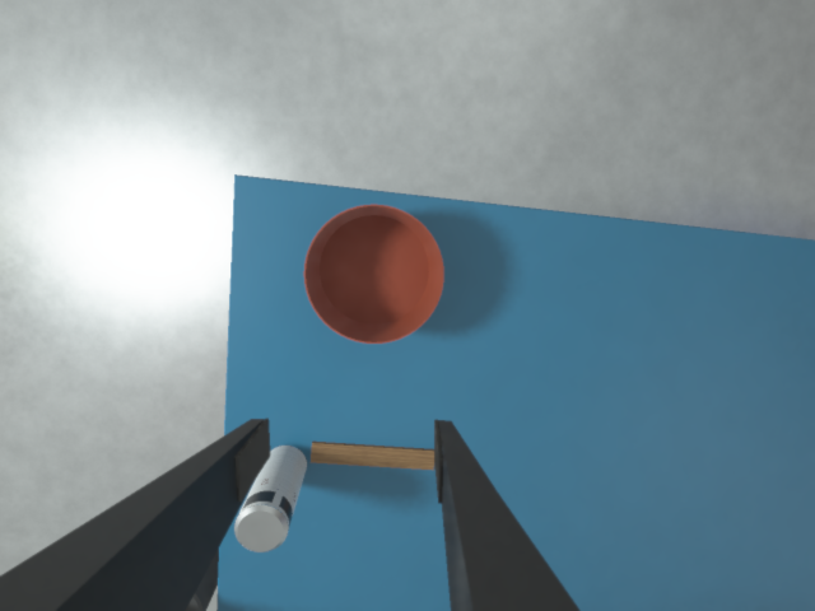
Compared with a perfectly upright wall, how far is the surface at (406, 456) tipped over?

88°

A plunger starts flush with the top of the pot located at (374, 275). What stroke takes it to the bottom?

66 millimetres

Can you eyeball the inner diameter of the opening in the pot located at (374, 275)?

145 millimetres

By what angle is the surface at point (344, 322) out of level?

83°

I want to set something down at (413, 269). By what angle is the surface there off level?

0°

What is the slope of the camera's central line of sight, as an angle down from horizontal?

80°

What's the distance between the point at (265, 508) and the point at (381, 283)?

273 millimetres

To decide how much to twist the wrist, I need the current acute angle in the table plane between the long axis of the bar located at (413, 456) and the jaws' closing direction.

6°

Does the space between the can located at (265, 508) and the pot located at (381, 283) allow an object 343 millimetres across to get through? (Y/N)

N

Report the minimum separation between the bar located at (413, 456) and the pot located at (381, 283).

160 millimetres

